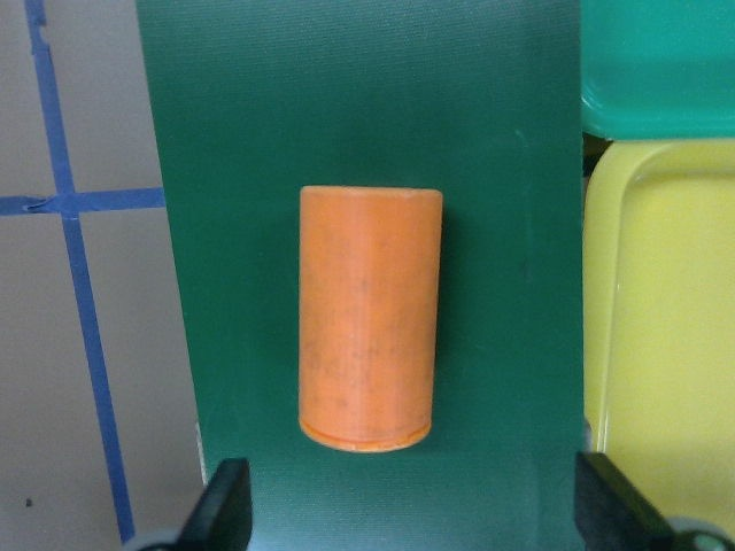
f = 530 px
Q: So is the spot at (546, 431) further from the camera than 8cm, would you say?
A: yes
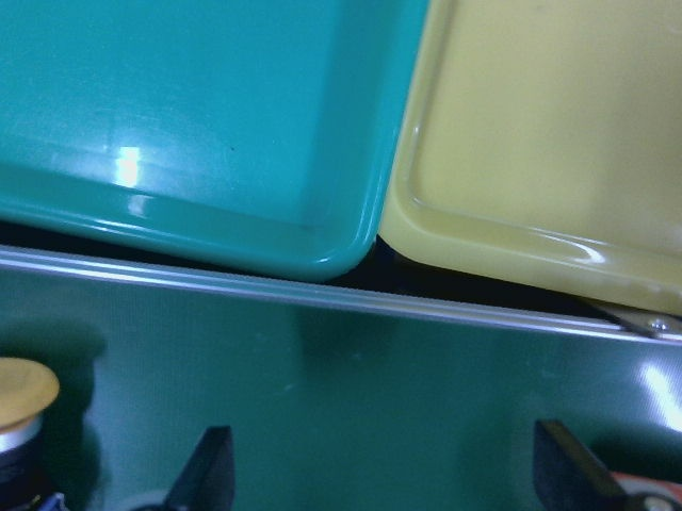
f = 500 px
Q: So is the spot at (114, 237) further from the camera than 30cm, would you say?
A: no
